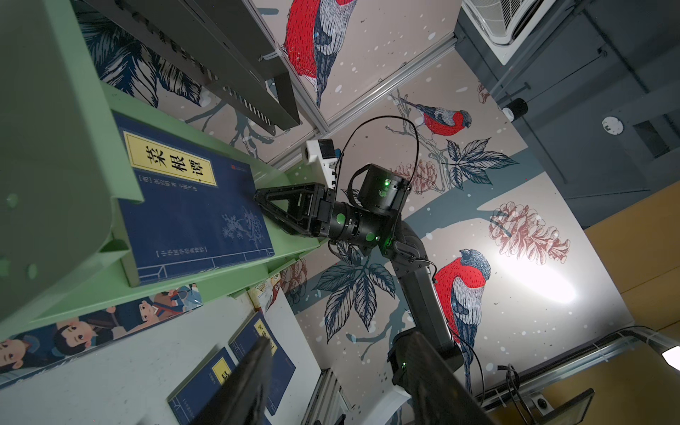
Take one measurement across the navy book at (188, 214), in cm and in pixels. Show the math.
True span ≈ 13.3 cm
Edge pixels: (171, 134), (201, 271)
Span in the image = sqrt((201 - 171)^2 + (271 - 134)^2) = 140 px
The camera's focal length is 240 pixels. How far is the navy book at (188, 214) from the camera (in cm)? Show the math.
Distance = focal length * true span / span in the image = 240 * 13.3 / 140 = 22.8 cm
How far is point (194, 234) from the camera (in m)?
0.215
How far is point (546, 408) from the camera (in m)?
0.711
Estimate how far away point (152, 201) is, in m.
0.189
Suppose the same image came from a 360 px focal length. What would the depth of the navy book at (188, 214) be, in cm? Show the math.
Distance = focal length * true span / span in the image = 360 * 13.3 / 140 = 34.2 cm
